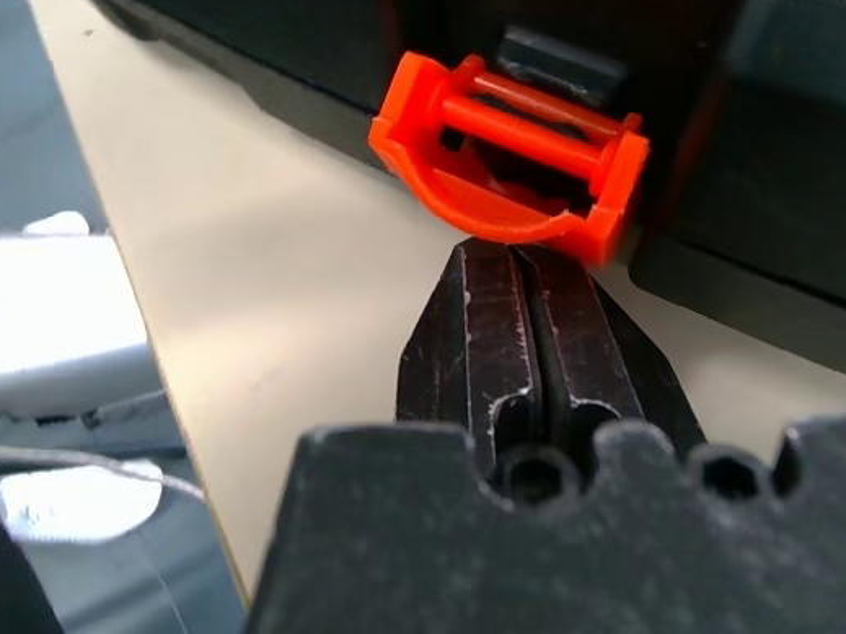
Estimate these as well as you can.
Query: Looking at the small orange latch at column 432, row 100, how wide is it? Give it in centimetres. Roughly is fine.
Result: 2 cm.
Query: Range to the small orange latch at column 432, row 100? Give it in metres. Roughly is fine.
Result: 0.07 m.
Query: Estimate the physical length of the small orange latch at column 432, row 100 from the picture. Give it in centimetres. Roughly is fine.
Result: 3 cm.
